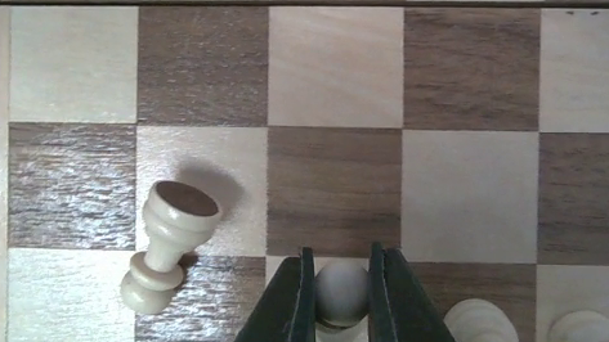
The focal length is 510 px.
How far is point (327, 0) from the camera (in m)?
0.12
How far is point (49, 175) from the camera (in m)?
0.12
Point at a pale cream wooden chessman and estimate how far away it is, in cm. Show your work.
Position in the image: (180, 214)
Opposite edges: (135, 311), (192, 187)
Span in pixels = √((192 - 135)² + (311 - 187)²) = 136 px
Real span ≈ 2.9 cm
Depth = focal length × real span / span in pixels = 510 × 2.9 / 136 = 10.9 cm
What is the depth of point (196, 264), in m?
0.12
